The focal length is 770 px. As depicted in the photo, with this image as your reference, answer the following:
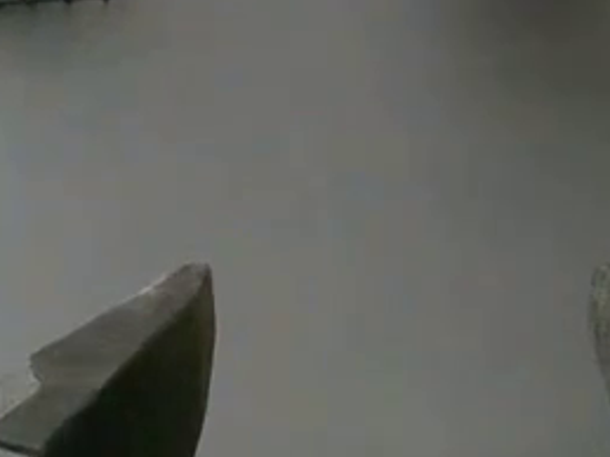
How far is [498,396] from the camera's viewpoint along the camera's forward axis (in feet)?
0.89

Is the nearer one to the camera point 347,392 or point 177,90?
point 347,392

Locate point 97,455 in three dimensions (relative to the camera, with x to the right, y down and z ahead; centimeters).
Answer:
(-1.8, 2.0, 7.0)

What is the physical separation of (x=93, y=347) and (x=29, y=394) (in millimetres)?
10

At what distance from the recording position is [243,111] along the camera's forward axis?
0.37 metres

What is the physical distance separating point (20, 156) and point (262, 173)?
0.443 feet

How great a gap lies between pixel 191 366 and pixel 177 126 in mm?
292

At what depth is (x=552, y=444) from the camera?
259 millimetres

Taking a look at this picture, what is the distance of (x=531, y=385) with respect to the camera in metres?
0.27

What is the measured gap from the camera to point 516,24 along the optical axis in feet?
1.15

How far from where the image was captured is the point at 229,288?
32.2cm

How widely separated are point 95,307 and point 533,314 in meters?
0.18

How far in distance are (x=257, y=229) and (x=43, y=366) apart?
25.6 centimetres

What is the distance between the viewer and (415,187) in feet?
1.06

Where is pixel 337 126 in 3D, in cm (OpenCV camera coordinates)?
(1.5, -4.7, 34.9)

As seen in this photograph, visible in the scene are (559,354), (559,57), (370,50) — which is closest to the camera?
(559,354)

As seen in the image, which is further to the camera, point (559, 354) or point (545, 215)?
point (545, 215)

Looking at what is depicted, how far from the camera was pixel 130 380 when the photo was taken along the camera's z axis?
7.6cm

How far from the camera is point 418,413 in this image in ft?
0.91

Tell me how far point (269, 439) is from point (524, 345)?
0.325ft

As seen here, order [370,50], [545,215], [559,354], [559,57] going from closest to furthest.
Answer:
[559,354] < [545,215] < [559,57] < [370,50]

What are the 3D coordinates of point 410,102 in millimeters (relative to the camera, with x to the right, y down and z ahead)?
(48, -58, 344)

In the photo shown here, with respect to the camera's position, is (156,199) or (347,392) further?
(156,199)
